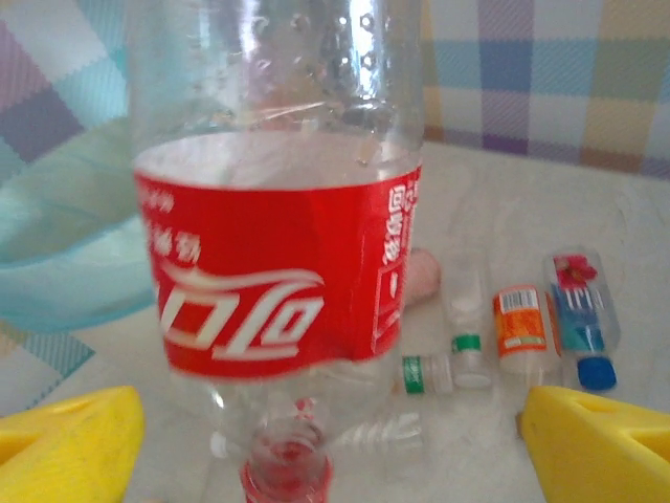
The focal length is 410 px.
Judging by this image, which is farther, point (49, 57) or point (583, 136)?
point (583, 136)

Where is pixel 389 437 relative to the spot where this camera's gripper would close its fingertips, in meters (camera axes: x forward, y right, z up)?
(0.338, 0.063, -0.159)

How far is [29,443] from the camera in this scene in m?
0.068

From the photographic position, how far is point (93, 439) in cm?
7.6

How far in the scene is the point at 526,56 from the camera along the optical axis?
2.125ft

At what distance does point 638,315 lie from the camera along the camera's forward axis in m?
0.445

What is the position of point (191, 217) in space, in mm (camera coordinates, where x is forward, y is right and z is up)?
(75, -25, 6)

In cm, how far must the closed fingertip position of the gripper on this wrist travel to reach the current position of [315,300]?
2.7

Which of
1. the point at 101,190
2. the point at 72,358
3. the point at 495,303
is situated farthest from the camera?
the point at 72,358

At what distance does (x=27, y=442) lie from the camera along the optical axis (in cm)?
6.9

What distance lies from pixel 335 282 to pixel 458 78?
781mm

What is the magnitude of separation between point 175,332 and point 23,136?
593 mm

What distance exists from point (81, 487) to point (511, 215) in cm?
62.5

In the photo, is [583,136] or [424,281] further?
[583,136]

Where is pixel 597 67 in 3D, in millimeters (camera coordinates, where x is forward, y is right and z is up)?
(593, 391, 270)

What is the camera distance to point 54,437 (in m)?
0.067

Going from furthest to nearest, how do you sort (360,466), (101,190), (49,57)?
(49,57) > (101,190) > (360,466)

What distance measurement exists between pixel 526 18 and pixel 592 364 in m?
0.513

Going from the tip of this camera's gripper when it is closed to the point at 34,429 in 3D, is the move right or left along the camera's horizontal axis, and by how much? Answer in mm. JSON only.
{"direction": "left", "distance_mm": 52}

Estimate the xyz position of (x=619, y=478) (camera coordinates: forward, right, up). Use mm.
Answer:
(64, 46, -35)

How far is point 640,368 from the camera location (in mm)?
408

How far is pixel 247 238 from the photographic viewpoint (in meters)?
0.076

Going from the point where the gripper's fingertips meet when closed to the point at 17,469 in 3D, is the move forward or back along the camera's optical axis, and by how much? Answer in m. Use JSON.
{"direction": "back", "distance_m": 0.033}

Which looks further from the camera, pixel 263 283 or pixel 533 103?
pixel 533 103

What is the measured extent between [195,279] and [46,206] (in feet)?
1.505

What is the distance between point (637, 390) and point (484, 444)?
15.7 centimetres

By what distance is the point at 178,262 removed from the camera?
0.079 meters
